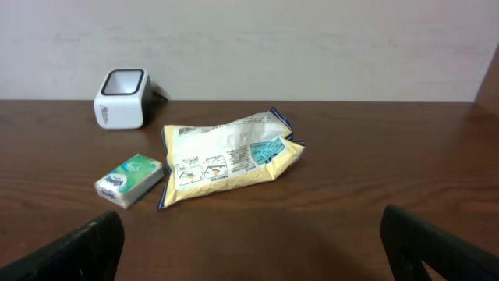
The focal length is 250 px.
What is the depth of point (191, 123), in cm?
50.8
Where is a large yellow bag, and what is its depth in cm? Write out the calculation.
Location: (232, 155)
Edges: (166, 166), (292, 134)
Span in pixels = sqrt((292 - 166)^2 + (166 - 134)^2) = 130 px
Real span ≈ 17.9 cm
Depth = focal length * real span / span in pixels = 250 * 17.9 / 130 = 34.4 cm
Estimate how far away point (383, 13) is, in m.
0.502
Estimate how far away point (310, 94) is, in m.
0.594
